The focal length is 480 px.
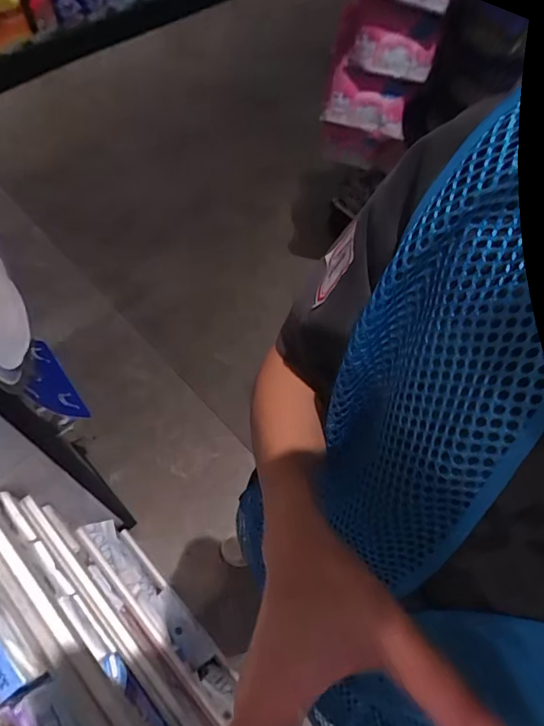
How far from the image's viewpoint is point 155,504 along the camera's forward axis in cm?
150.6

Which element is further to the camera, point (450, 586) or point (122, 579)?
point (122, 579)

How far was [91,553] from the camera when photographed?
98.3cm

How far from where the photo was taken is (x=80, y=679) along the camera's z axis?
427mm

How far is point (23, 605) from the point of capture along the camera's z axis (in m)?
0.435

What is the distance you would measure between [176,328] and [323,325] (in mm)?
1330

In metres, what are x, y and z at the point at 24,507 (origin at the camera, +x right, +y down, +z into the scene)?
(-0.378, 0.221, 0.731)

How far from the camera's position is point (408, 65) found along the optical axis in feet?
3.854

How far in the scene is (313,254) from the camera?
2051 mm

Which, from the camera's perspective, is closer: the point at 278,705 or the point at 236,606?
the point at 278,705

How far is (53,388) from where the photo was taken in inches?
24.68

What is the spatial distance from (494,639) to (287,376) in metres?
0.214

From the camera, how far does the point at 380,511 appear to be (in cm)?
30.2

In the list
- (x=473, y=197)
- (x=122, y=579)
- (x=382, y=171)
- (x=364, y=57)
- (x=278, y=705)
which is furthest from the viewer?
(x=382, y=171)

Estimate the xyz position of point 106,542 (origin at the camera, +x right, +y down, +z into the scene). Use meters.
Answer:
(-0.369, 0.400, 1.067)

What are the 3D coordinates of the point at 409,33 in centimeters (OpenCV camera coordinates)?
(32.2, -77.3, 112.4)

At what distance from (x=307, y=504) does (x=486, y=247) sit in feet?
0.537

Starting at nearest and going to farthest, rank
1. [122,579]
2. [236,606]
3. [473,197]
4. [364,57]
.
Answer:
1. [473,197]
2. [122,579]
3. [364,57]
4. [236,606]

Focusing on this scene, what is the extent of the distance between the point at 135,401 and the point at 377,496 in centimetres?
137.3

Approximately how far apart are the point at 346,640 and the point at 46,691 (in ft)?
1.053

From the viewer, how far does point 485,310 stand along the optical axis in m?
0.237

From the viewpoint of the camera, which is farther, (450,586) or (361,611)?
(450,586)

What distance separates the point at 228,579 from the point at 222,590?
0.034 metres
